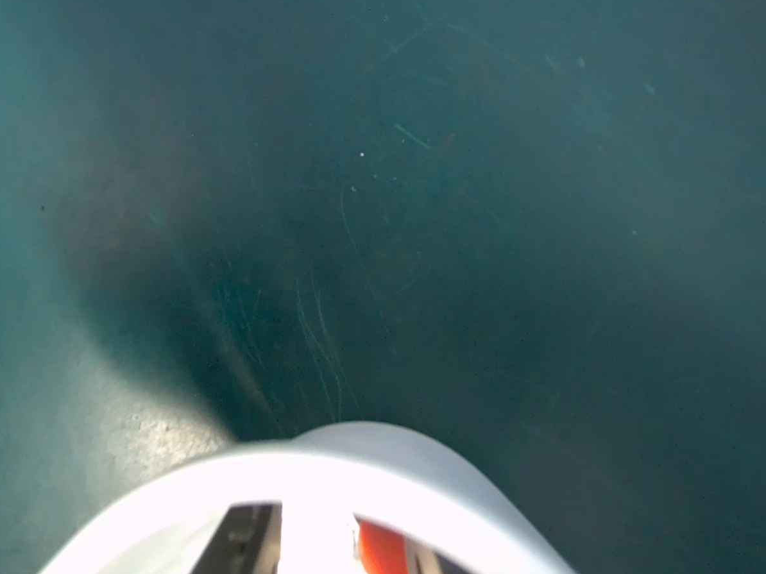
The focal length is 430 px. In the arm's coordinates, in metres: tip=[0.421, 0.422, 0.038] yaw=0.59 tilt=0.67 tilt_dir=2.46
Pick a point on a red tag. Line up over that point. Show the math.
Red tag: pixel (385, 563)
Spot straight below the gripper: (354, 512)
Error right in the image ≈ 0.006 m
Error up in the image ≈ -0.010 m
Image right, in the arm's axes = (cos(yaw), sin(yaw)) = (cos(0.59), sin(0.59)) = (0.831, 0.556)
Image up, in the arm's axes = (-sin(yaw), cos(yaw)) = (-0.556, 0.831)
Move = error right × image right + error up × image up = 0.006 × (0.831, 0.556) + (-0.010) × (-0.556, 0.831) = (0.011, -0.005) m
Target = tip + move = (0.421, 0.422) + (0.011, -0.005) = (0.432, 0.417) m
Length of the move = √(0.011² + (-0.005)²) = 0.012 m
Lined up before moving (within 0.02 m)? 0.012 < 0.02, so yes
